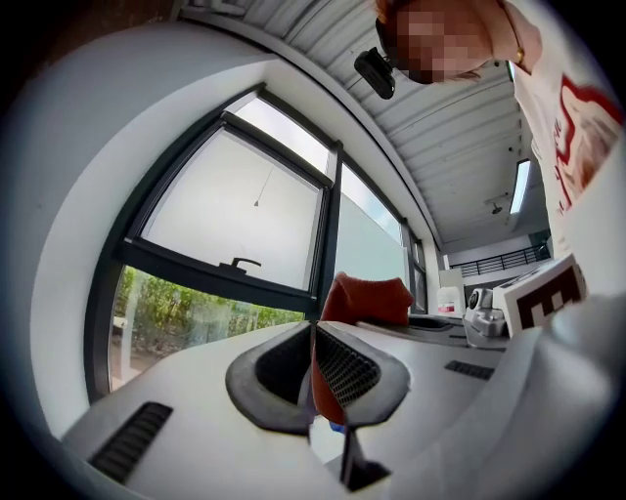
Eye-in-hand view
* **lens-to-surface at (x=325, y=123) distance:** 124 cm
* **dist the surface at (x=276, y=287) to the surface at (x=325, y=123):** 158 cm
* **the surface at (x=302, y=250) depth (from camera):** 86 cm
